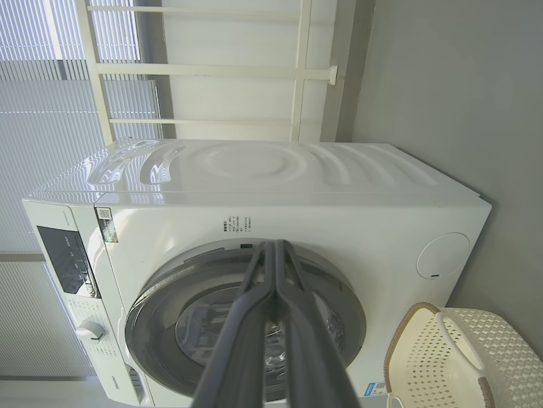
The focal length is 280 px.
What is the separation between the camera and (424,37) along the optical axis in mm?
619

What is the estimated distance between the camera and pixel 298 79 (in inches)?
34.98

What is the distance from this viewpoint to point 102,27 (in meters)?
0.820

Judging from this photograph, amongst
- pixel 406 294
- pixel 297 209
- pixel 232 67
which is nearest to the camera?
pixel 297 209

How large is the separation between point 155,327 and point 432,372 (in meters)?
0.563

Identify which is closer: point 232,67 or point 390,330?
point 390,330

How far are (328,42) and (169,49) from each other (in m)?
0.511

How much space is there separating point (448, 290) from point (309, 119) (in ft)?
2.244

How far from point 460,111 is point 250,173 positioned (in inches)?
16.72

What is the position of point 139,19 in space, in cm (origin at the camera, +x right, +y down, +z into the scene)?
(-40.0, -56.0, 81.1)

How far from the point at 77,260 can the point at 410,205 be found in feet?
1.810

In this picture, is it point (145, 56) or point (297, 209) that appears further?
point (145, 56)

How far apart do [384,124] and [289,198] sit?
500mm

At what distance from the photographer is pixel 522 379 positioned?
35.5cm

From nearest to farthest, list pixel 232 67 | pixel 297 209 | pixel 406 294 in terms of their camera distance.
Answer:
pixel 297 209 < pixel 406 294 < pixel 232 67

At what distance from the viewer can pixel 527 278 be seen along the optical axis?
0.410 metres

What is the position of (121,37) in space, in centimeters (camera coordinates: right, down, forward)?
(-46.6, -51.9, 83.1)

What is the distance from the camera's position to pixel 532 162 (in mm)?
397

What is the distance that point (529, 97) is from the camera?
396 mm

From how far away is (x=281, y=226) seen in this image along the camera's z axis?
433 millimetres

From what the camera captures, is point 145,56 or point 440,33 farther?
point 145,56

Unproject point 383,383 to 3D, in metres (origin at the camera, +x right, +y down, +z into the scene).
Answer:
(0.288, 0.459, 0.705)

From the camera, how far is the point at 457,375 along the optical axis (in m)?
0.559
